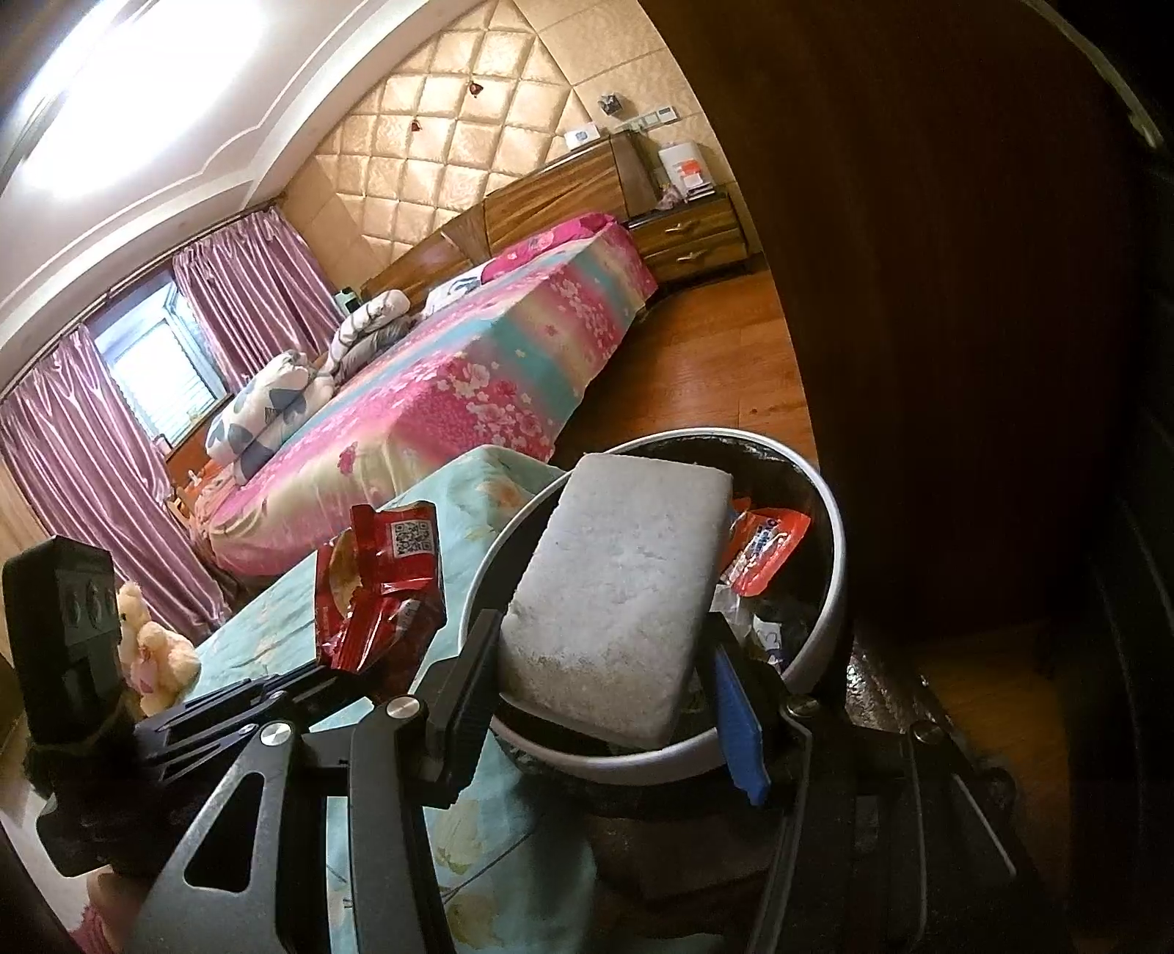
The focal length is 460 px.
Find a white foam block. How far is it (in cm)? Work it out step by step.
Location: (601, 624)
Opposite edges: (527, 567), (703, 616)
Size in the image = sqrt((703 - 527)^2 + (616 - 567)^2) = 183 px
Actual size ≈ 4.4 cm
Depth = focal length * actual size / size in the image = 460 * 4.4 / 183 = 11.1 cm
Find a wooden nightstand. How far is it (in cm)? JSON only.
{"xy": [682, 243], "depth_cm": 174.7}
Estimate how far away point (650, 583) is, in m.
0.10
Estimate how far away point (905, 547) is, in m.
0.36
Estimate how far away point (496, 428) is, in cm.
91.4
